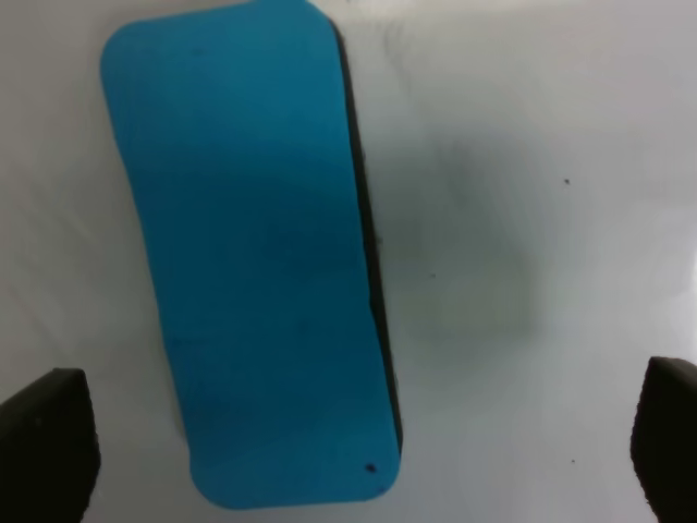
Of the pair the surface at (259, 367) and the surface at (526, 48), the one farther out is the surface at (259, 367).
In camera coordinates, the surface at (132, 56) has a depth of six inches.
Measured from the camera, the surface at (151, 306) is seven inches away.
The distance between the lens and the surface at (153, 106) is six inches.
The surface at (174, 442) has a depth from the camera of seven inches.
